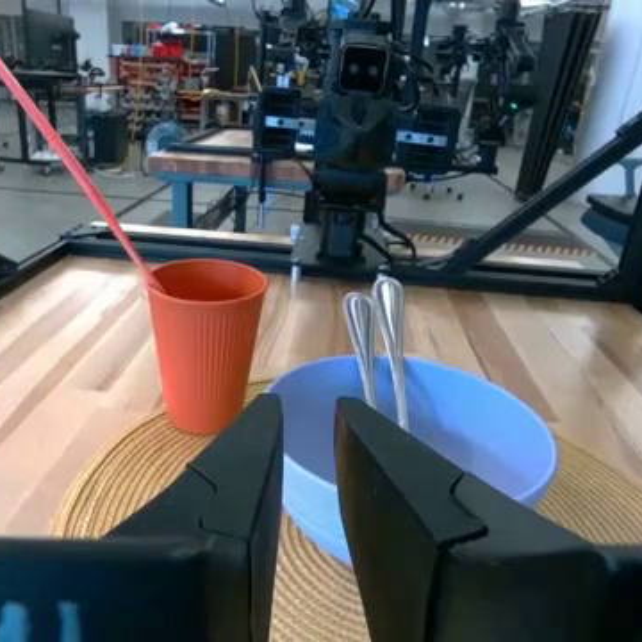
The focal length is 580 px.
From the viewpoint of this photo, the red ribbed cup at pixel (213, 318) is 14.6 inches away.
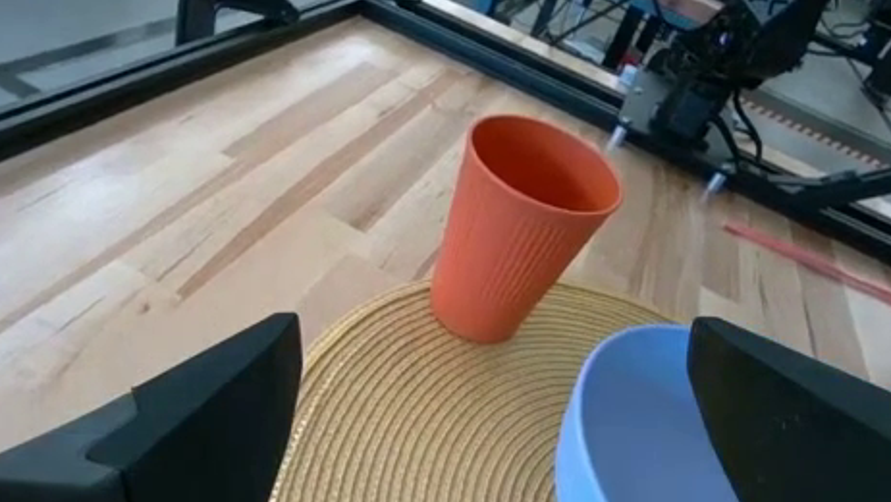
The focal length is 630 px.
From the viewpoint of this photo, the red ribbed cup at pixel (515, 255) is 12.2 inches away.
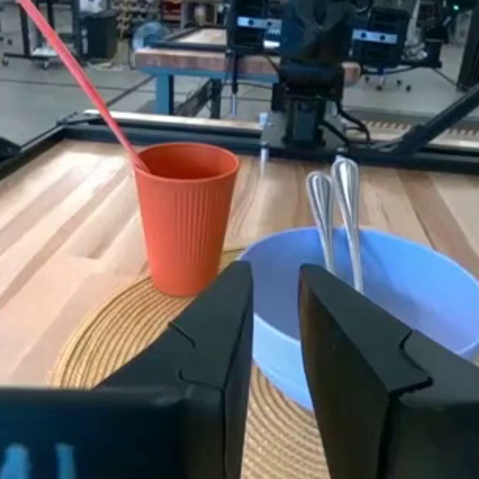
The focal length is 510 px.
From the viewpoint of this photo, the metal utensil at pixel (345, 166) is 15.9 inches away.
